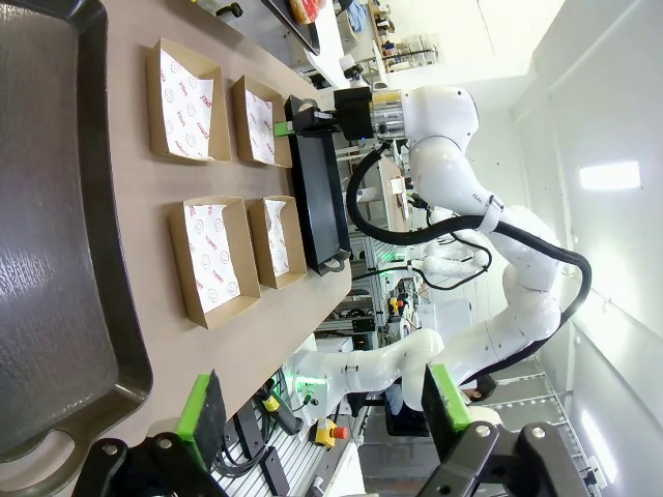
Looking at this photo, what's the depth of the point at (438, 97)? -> Around 56.3 centimeters.
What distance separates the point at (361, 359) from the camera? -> 96.2 centimeters or so.
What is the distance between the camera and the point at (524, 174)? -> 404.6 centimeters from the camera.
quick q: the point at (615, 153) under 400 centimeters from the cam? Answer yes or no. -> yes
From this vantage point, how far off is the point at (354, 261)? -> About 261.7 centimeters.
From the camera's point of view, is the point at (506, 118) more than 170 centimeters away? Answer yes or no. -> yes
